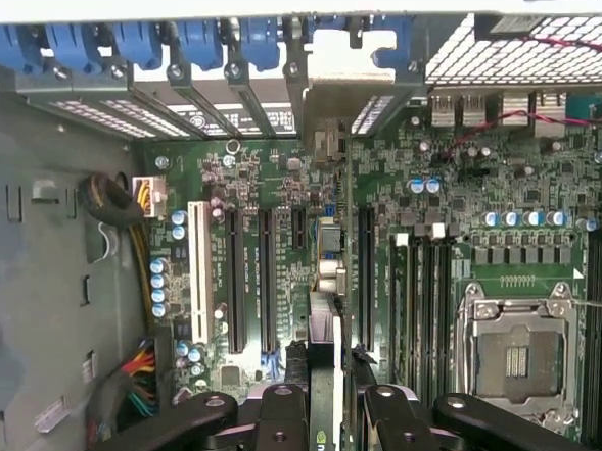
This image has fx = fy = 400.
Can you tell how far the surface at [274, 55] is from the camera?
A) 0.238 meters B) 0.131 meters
B

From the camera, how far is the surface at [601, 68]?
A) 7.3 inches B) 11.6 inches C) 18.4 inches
A

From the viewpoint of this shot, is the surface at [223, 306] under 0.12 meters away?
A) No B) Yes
A

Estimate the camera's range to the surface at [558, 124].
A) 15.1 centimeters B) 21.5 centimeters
B

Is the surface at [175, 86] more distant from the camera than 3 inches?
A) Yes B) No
A

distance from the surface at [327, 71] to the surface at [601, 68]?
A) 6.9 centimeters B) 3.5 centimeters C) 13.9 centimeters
C

